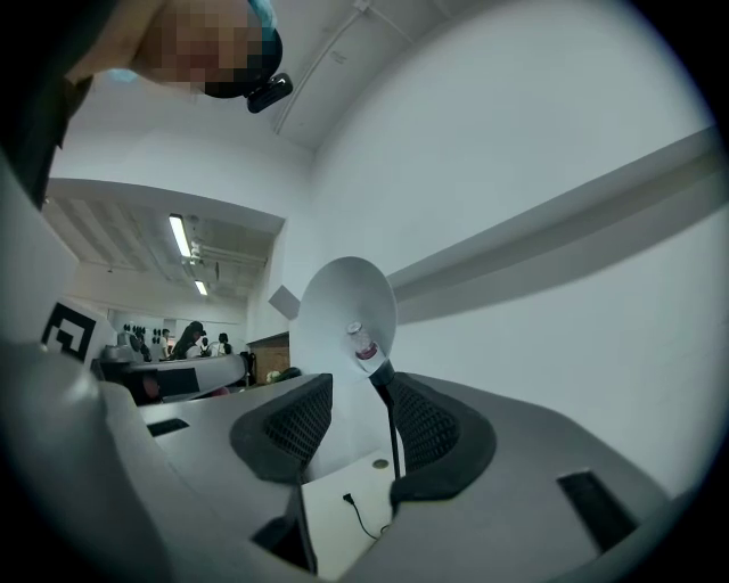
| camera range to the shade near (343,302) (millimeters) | 204 |
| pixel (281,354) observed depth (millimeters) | 2030 |
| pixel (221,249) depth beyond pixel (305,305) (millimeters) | 2239 |
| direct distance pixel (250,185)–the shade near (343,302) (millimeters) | 1337 |
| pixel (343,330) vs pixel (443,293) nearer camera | pixel (343,330) |
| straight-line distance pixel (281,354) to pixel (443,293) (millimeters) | 2153 |
